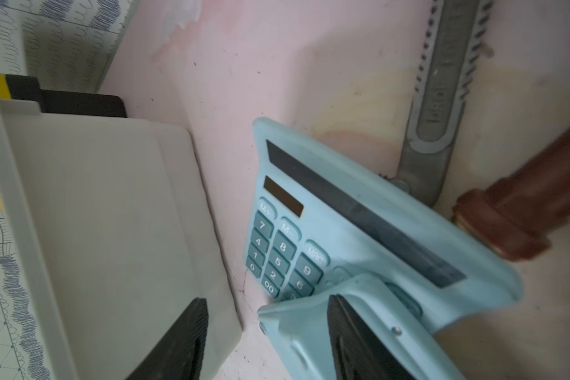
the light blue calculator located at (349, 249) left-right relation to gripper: right
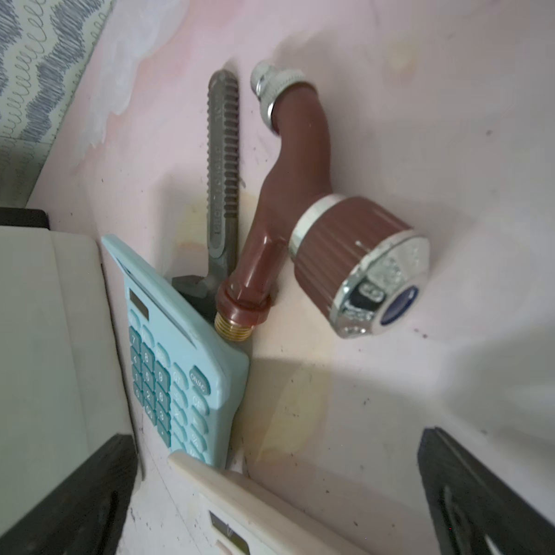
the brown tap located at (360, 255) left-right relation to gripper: right
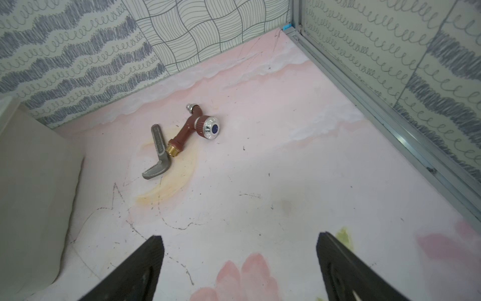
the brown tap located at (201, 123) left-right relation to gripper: left
